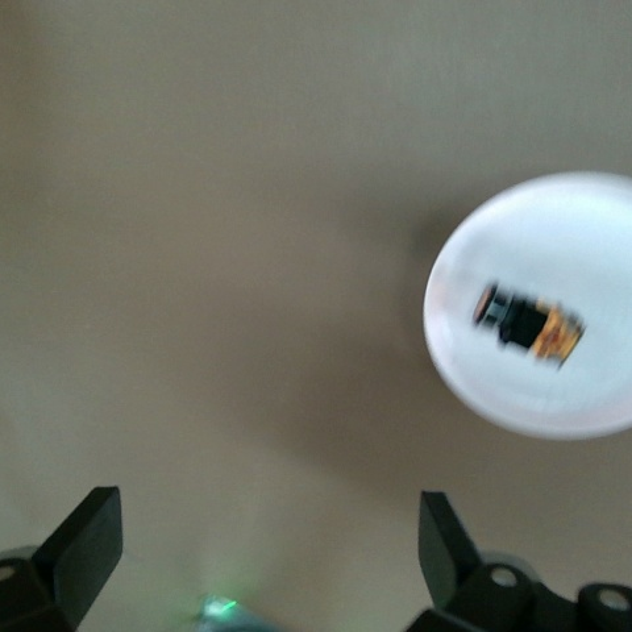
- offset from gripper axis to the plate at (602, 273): Right: 20.9cm and up: 6.9cm
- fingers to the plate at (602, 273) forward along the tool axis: 18.3cm
